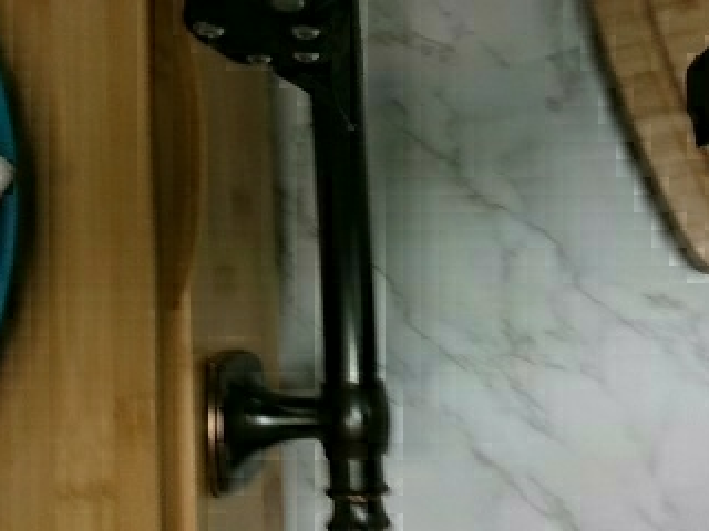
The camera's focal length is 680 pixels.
front-most of the surface at (625, 94), the surface at (291, 423): The surface at (291, 423).
greater camera distance (the surface at (379, 195), the surface at (160, 118)): The surface at (379, 195).
estimated depth of the surface at (690, 476): 31.3 cm.
camera-nearest of the surface at (45, 204) and the surface at (492, 339): The surface at (45, 204).
the surface at (690, 476) to the surface at (379, 195) dist: 20.1 cm.
point-to-point distance the surface at (291, 423)–the surface at (45, 204): 11.8 cm.
